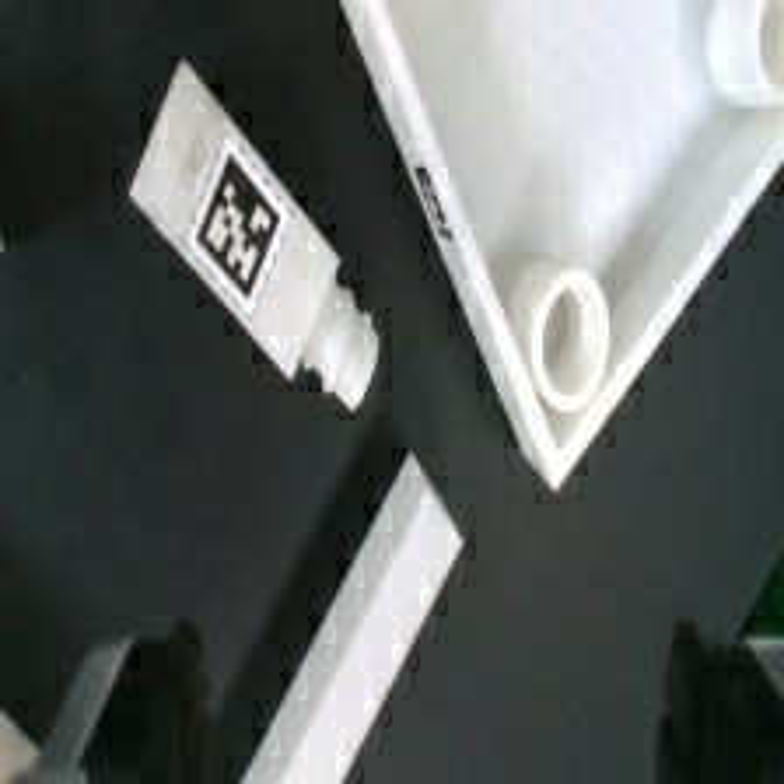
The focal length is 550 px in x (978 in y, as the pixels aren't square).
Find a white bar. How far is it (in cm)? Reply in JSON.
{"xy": [411, 544], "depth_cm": 21.6}
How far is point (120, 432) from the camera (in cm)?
21.6
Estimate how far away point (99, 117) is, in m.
0.202
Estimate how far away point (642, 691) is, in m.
0.289
